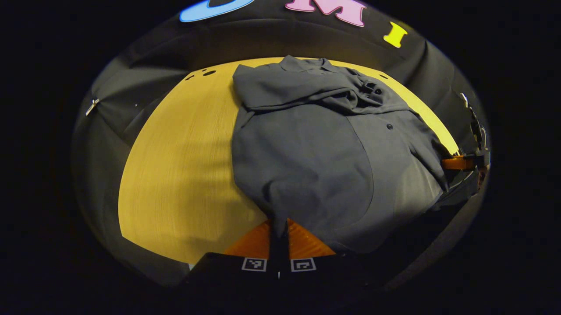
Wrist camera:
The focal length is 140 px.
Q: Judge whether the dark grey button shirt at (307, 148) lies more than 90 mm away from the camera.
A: Yes
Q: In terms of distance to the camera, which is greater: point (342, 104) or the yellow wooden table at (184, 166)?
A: Point (342, 104)
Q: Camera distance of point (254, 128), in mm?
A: Around 201 mm
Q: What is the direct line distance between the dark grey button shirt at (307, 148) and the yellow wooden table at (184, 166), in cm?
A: Around 17.8 cm
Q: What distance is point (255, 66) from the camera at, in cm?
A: Around 39.7 cm
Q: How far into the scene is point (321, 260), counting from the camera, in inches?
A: Around 2.5 in
